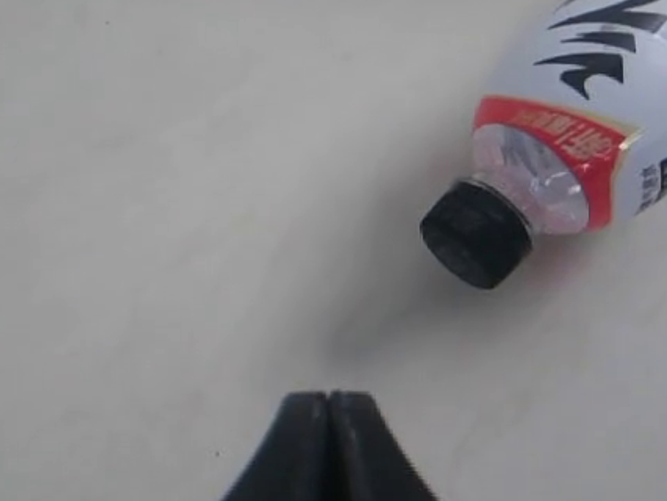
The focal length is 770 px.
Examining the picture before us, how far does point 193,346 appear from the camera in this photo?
25.8cm

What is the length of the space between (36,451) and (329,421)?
176mm

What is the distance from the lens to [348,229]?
0.270 meters

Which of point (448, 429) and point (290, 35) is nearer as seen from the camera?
point (448, 429)

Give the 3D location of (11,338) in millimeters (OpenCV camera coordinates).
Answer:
(-109, 30, 261)

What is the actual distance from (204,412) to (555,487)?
112 millimetres

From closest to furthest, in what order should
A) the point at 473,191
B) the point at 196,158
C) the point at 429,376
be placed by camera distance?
the point at 473,191 < the point at 429,376 < the point at 196,158

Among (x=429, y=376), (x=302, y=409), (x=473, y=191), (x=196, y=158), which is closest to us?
(x=302, y=409)

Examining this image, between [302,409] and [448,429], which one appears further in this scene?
[448,429]

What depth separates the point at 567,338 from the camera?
0.254 metres

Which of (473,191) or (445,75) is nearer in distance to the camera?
(473,191)

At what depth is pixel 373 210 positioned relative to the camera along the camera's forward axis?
0.272 metres

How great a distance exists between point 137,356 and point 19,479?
0.051 m

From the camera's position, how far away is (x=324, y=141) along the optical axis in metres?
0.282

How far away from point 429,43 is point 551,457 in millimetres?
156

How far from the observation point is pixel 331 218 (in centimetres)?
27.2

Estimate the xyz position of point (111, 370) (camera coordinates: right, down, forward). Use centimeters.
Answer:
(-7.3, 4.0, 25.6)

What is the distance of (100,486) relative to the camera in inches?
9.59

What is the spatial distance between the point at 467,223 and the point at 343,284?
6.0cm

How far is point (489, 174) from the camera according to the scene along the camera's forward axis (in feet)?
0.749

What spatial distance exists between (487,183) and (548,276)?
5.5 centimetres

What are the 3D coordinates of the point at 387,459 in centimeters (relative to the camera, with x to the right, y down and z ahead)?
(0.7, 2.6, 9.5)

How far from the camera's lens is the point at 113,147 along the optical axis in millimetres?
285
